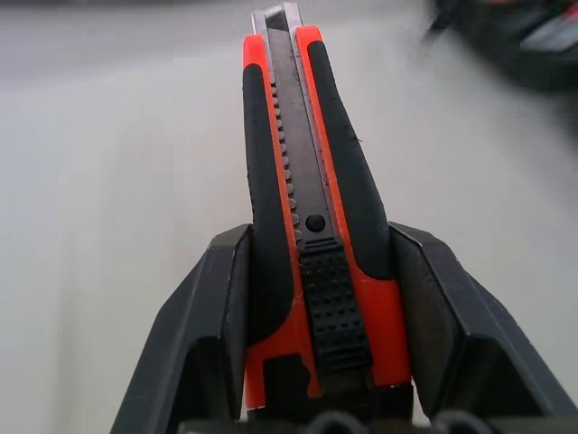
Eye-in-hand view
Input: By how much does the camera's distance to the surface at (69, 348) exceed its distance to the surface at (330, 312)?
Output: Around 5 centimeters.
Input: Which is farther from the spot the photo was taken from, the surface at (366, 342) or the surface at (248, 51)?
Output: The surface at (248, 51).
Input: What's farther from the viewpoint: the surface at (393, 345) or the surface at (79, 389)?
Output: The surface at (79, 389).
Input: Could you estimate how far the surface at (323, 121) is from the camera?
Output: Around 11 centimeters.
